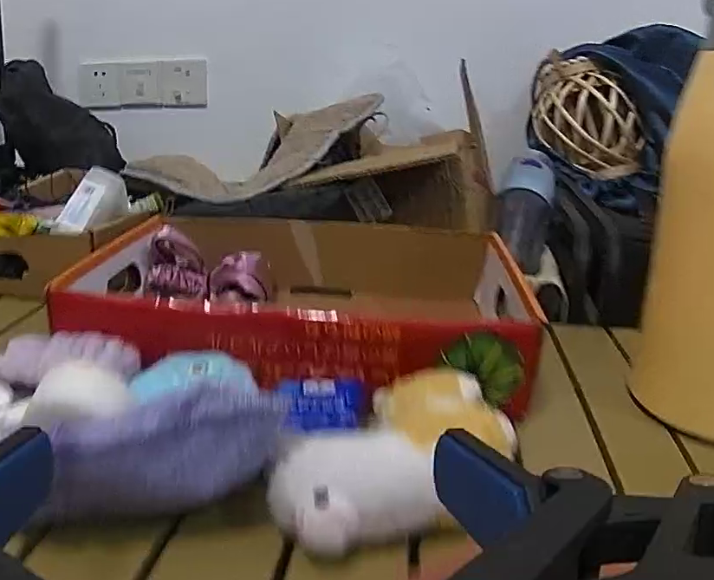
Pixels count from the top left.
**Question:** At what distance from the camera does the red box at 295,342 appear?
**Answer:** 39.1 centimetres.

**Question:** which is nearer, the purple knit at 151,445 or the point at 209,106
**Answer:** Looks like the purple knit at 151,445.

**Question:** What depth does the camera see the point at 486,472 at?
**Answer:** Somewhere near 12.4 centimetres.

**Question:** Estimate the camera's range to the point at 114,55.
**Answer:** The point at 114,55 sits about 110.0 centimetres away.

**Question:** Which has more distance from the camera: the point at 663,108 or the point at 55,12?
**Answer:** It's the point at 55,12.

